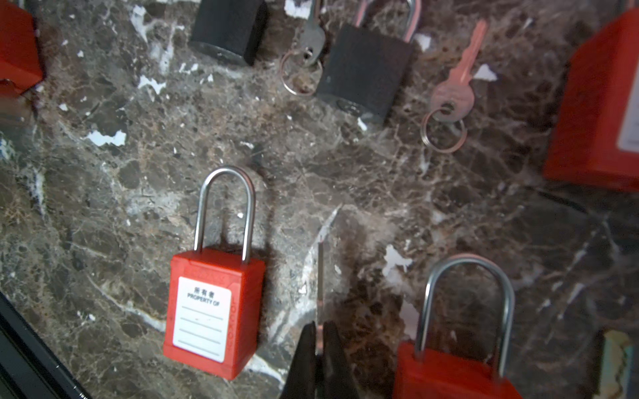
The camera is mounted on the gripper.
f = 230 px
Question: Sweeping your eyes across this photo in one direction, from which side, left or right, should you start so that the red padlock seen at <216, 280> is seen before the thin metal key seen at <453, 96>?
Answer: left

Question: If a sheet slid horizontally across the camera's lens and covered the thin metal key seen at <453, 96> before the red padlock, which side did it come in from, right or left?
Answer: right

